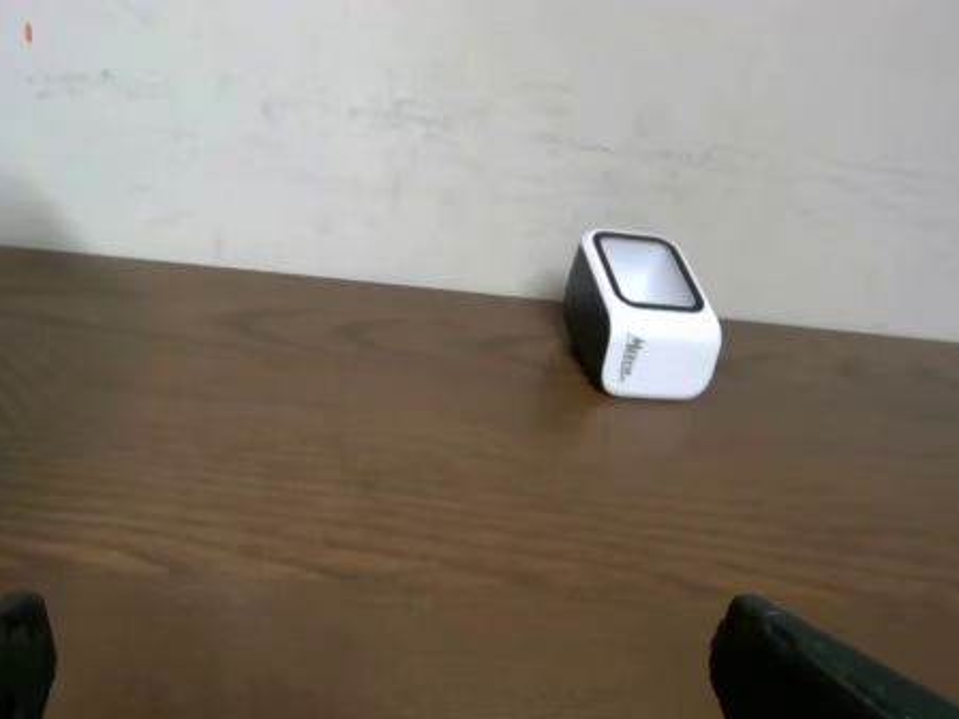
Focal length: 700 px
**Question:** How far does the white barcode scanner @ (643, 324) sit to either side of the jaws?
A: right: 19 cm
B: left: 19 cm
**Answer:** A: right: 19 cm

**Question:** how much further does the gripper need to advance to be level with the white barcode scanner @ (643, 324)
A: 59 cm
B: 138 cm
C: 91 cm
D: 39 cm
**Answer:** D: 39 cm

